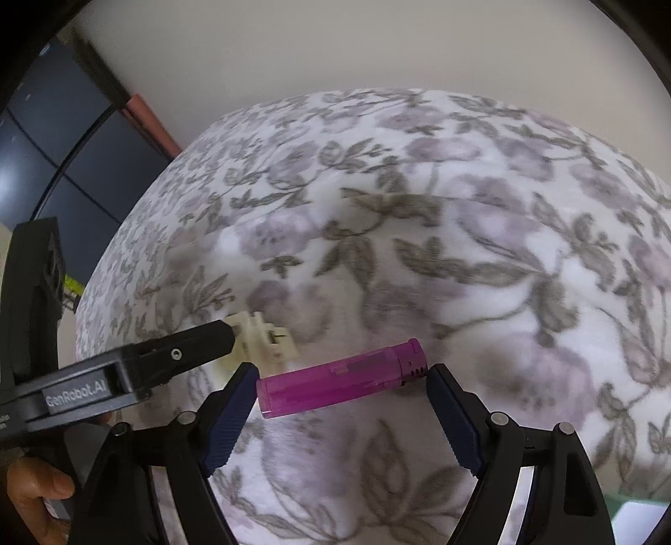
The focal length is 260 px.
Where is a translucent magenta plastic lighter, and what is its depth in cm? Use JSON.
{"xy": [342, 379], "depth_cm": 11.0}
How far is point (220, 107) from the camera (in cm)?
56.5
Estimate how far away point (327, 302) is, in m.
0.16
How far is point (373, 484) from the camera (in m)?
0.10
